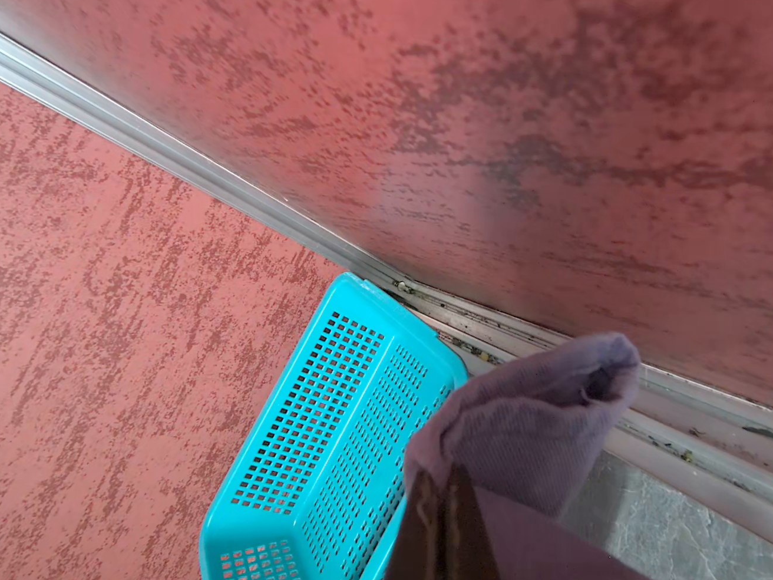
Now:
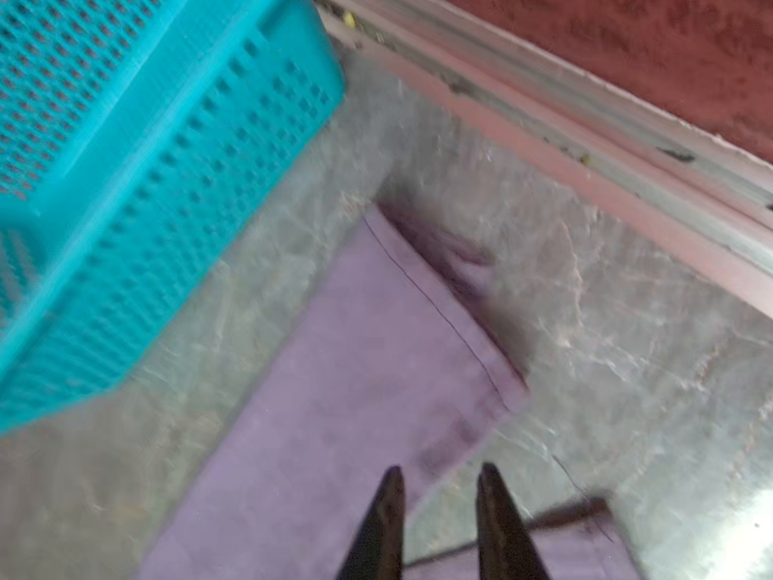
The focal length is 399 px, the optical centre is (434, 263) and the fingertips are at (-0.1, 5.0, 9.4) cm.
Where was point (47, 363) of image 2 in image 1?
out of view
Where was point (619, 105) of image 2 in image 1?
[703, 395]
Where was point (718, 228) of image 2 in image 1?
out of view
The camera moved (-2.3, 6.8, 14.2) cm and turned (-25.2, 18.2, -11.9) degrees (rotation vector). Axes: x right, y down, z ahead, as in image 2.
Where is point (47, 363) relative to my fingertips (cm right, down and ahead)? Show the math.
Match in image 1: out of view, so can't triangulate
Depth by eye ≈ 22.8 cm
Right of the camera ≈ -22.2 cm
Down from the camera ≈ 5.3 cm
From the fingertips = (right, down, depth) − fingertips = (-22.2, 5.3, 22.8) − (-0.1, 5.0, 9.4) = (-22.1, 0.3, 13.4) cm
Is that point where the fingertips would close? no
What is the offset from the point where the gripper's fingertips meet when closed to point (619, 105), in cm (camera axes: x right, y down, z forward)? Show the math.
Match in image 1: (703, 395)
Lens distortion: small, but non-square pixels can throw off triangulation
Depth by eye ≈ 25.6 cm
Right of the camera ≈ 11.9 cm
Down from the camera ≈ -9.5 cm
From the fingertips = (right, down, depth) − fingertips = (11.9, -9.5, 25.6) − (-0.1, 5.0, 9.4) = (12.0, -14.5, 16.2) cm
Is that point where the fingertips would close? no
